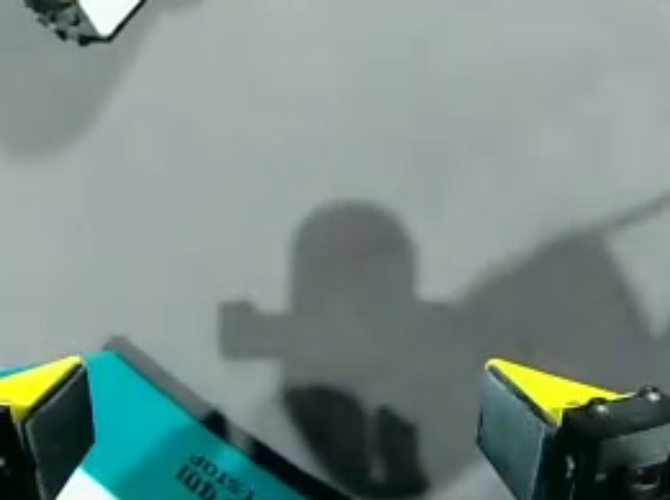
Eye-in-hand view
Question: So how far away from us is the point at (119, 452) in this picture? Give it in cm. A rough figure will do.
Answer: 20

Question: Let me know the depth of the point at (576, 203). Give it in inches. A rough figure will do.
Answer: 13

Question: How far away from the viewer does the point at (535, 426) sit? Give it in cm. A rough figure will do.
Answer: 9

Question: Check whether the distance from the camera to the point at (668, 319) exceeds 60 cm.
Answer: Nope.

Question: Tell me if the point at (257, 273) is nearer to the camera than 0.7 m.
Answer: Yep.

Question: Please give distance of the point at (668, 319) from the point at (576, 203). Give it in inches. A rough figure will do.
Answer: 4

